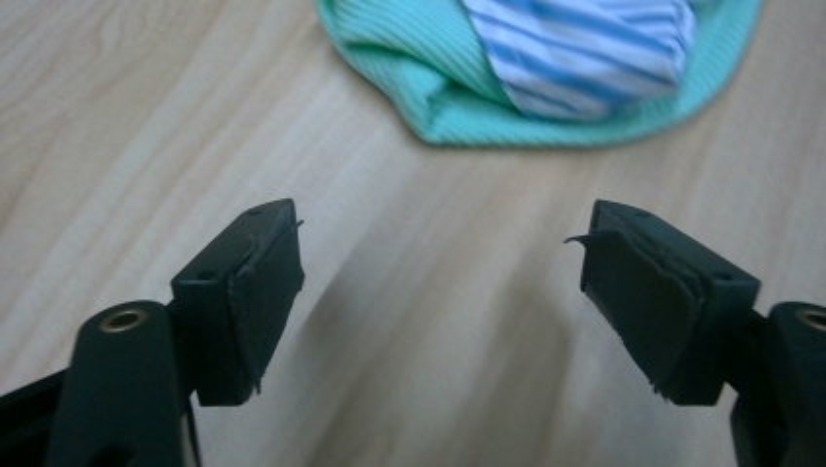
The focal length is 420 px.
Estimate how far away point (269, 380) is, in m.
0.105
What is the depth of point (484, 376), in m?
0.106
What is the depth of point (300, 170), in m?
0.128
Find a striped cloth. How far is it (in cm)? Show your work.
Location: (587, 55)
Edges: (489, 60), (684, 60)
Span in the image = 684 − 489 = 195 px
Real span ≈ 5.8 cm
Depth = focal length × real span ÷ span in the image = 420 × 5.8 ÷ 195 = 12.5 cm
